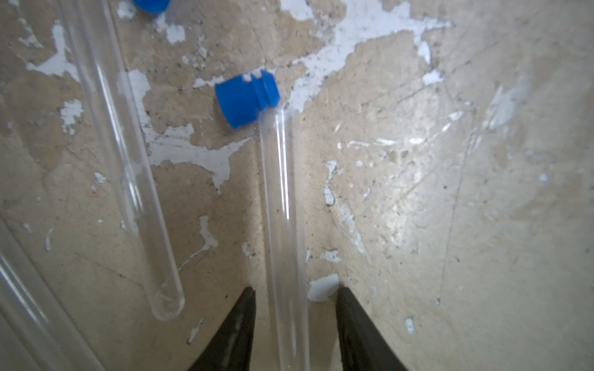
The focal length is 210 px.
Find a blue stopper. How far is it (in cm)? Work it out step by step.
Location: (244, 97)
Edge pixels: (221, 108), (276, 85)
Span in pixels = sqrt((276 - 221)^2 + (108 - 85)^2) = 60 px
Real span ≈ 2.3 cm
Depth = focal length * real span / span in pixels = 210 * 2.3 / 60 = 8.0 cm
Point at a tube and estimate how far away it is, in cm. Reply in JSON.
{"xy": [87, 19], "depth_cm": 8.6}
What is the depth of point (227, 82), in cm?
7.9
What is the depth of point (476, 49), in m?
0.074
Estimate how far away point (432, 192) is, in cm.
8.5
